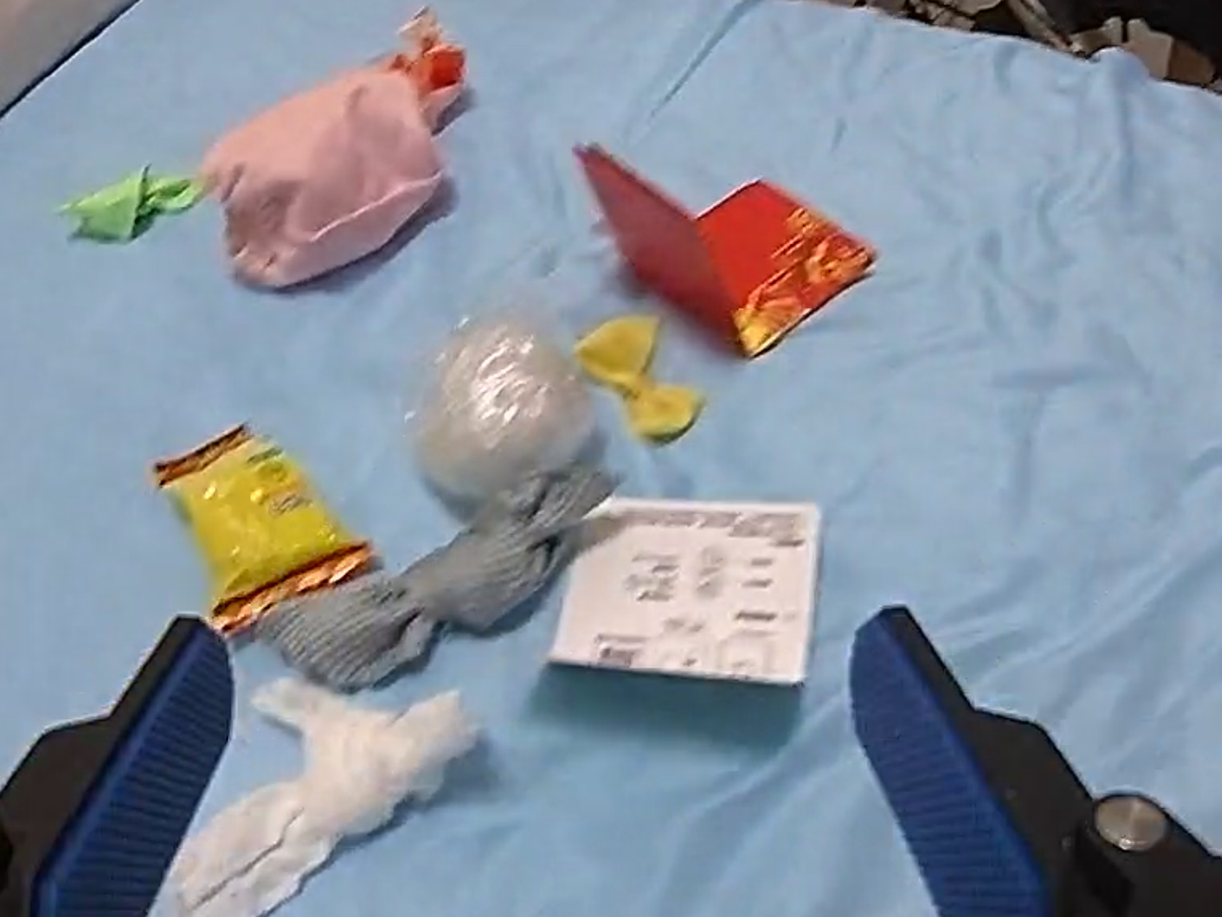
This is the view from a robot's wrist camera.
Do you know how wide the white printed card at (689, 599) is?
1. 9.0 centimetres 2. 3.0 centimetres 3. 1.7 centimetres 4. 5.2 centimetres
1.

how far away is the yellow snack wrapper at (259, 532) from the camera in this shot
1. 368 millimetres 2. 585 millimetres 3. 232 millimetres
1.

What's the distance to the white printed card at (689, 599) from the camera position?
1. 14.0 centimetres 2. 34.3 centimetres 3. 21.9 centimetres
2.

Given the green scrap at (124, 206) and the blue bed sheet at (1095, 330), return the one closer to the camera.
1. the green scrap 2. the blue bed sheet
2.

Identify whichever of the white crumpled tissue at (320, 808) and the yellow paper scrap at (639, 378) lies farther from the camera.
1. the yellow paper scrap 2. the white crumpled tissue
1.

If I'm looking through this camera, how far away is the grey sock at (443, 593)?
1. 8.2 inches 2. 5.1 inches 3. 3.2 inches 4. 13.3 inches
4.

